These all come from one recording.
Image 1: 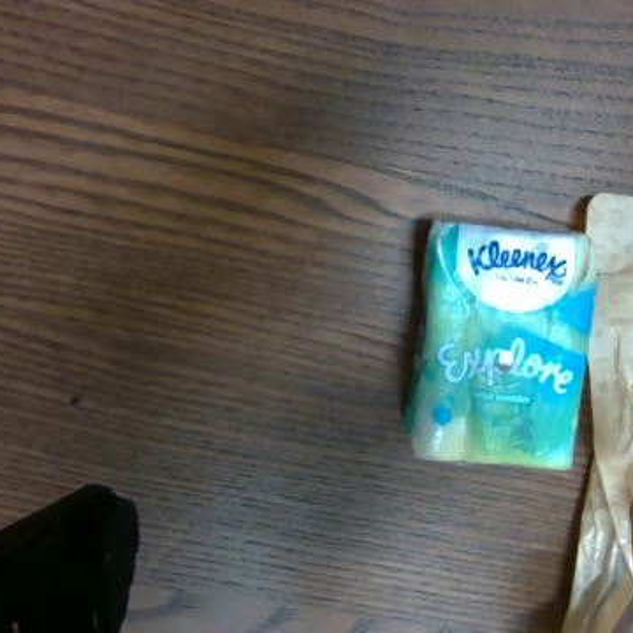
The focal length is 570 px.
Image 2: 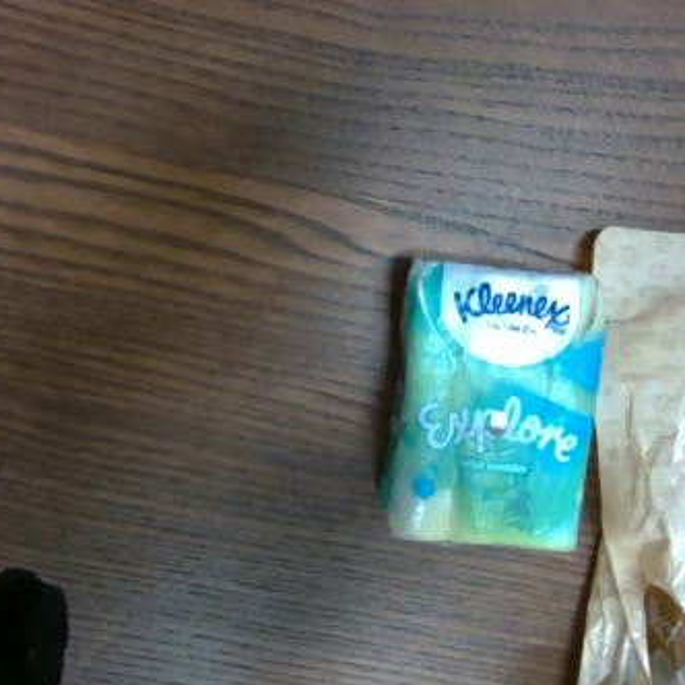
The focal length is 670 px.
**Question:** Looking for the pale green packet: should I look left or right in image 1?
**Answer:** right

